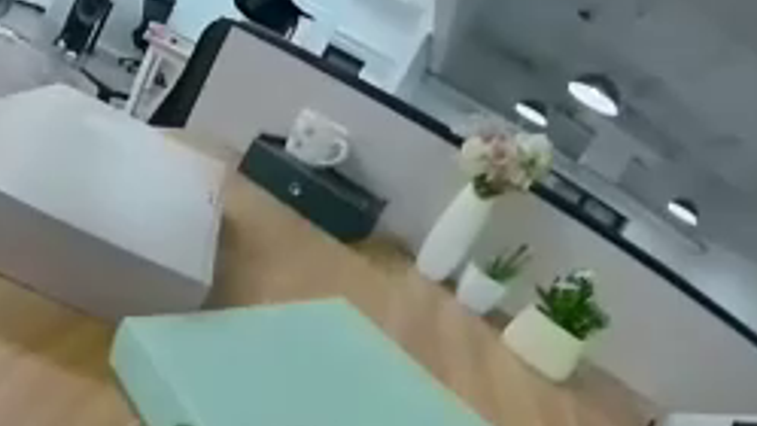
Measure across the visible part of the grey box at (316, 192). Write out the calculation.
Actual size ~ 25.0 cm
Endpoints: (250, 150), (371, 226)
Apparent size = sqrt((371 - 250)**2 + (226 - 150)**2) = 143 px
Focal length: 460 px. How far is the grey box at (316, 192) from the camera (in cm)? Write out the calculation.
Depth = focal length * actual size / apparent size = 460 * 25.0 / 143 = 80.4 cm
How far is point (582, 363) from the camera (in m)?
0.819
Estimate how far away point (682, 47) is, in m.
3.635
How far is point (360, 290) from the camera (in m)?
0.599
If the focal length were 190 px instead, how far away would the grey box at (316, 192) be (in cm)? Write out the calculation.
Depth = focal length * actual size / apparent size = 190 * 25.0 / 143 = 33.2 cm
